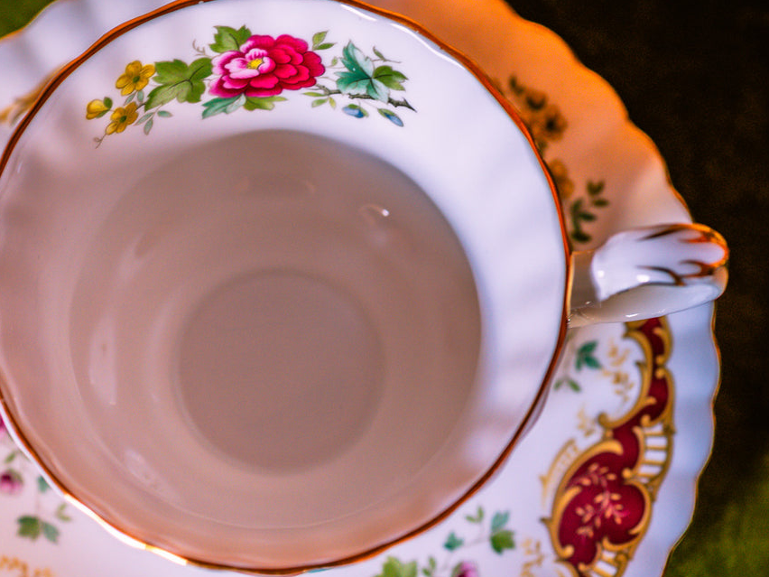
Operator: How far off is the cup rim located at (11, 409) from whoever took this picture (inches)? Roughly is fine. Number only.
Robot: 5
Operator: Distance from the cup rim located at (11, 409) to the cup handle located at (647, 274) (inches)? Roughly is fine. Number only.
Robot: 3
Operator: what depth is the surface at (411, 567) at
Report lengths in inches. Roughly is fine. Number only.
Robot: 7
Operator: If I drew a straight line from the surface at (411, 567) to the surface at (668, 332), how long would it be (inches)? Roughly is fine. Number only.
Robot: 2
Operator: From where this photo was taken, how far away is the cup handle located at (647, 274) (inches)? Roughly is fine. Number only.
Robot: 5
